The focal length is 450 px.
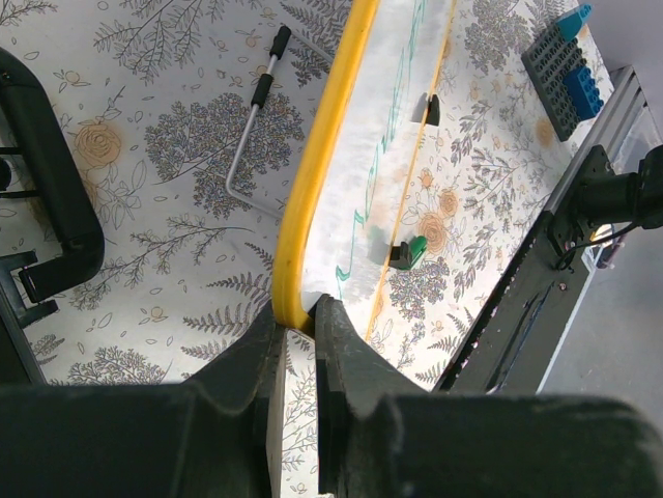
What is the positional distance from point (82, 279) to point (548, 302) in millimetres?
520

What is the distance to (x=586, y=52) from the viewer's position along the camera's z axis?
66.9cm

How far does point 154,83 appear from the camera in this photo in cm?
30.2

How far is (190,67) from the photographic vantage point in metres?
0.318

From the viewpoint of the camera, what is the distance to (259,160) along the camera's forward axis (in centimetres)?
34.6

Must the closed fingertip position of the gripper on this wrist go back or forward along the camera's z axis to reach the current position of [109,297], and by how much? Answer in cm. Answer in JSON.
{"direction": "forward", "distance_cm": 12.7}

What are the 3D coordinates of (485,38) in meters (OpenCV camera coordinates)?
(0.180, -0.247, 0.531)

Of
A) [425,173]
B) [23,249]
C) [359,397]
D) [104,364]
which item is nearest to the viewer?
[359,397]

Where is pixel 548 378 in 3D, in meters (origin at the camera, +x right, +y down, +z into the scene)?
(0.264, 0.157, 0.550)

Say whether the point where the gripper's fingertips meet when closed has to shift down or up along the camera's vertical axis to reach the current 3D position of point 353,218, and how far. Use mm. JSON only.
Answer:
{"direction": "up", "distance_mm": 32}

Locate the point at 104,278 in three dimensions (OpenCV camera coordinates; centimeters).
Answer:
(-14.4, 1.9, 27.5)

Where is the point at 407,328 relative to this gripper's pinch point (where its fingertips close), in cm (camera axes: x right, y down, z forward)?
(8.1, 5.5, 27.6)

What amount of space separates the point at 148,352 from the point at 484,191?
389mm

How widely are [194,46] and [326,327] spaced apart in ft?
0.937

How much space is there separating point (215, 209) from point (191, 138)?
0.053 m

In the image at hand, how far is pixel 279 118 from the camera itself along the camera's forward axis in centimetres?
35.9

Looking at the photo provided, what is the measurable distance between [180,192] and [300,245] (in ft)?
0.754

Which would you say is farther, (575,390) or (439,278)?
(575,390)

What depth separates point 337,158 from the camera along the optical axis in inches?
5.85

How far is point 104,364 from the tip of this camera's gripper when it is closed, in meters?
0.189

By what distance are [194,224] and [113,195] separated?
5.6 centimetres

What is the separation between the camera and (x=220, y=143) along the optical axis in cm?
32.8

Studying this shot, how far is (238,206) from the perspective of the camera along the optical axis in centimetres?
33.3

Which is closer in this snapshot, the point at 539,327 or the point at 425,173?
the point at 425,173

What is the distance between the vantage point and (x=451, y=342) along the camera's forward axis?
1.501 ft

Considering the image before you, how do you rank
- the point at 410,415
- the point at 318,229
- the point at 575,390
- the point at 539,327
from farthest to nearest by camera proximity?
the point at 575,390
the point at 539,327
the point at 318,229
the point at 410,415

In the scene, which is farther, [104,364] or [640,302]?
[640,302]
